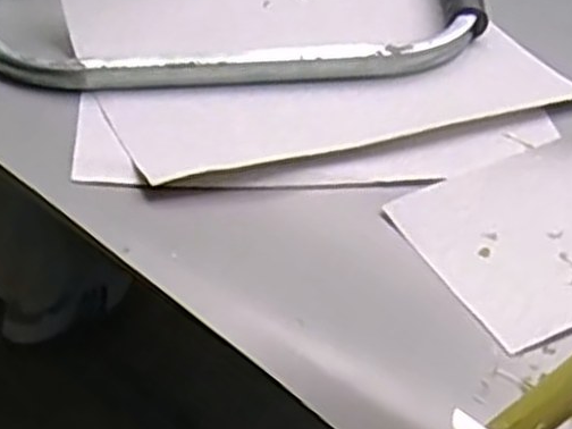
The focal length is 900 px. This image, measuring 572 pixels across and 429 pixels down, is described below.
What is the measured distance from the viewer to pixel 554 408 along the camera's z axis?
0.34m

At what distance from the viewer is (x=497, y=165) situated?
50.6 centimetres

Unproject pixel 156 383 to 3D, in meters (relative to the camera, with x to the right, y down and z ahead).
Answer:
(-0.189, 0.246, 1.308)

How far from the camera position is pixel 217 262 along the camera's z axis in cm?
43.4

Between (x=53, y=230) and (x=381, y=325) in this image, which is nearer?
(x=381, y=325)

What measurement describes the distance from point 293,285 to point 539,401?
0.424 feet

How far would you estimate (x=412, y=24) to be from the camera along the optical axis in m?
0.65

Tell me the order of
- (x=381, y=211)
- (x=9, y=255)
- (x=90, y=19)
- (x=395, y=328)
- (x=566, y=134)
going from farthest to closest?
1. (x=9, y=255)
2. (x=90, y=19)
3. (x=566, y=134)
4. (x=381, y=211)
5. (x=395, y=328)

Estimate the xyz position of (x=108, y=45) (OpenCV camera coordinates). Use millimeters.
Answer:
(-115, -109, 580)

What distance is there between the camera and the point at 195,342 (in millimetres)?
1310

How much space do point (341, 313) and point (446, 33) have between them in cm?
25.1

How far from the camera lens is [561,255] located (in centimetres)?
45.4

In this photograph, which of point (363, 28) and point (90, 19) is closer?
point (90, 19)

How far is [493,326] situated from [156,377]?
0.96m

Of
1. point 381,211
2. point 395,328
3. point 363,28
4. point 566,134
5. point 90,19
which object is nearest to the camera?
point 395,328

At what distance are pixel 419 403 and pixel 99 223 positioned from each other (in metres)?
0.18

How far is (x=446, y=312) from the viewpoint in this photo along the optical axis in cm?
42.0

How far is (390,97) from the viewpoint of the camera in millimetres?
559

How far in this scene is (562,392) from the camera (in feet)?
1.11

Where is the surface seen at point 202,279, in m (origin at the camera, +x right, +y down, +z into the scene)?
(-0.039, 0.030, 0.419)

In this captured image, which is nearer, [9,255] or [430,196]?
[430,196]

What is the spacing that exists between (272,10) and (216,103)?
0.12m

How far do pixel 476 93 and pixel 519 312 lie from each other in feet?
0.61
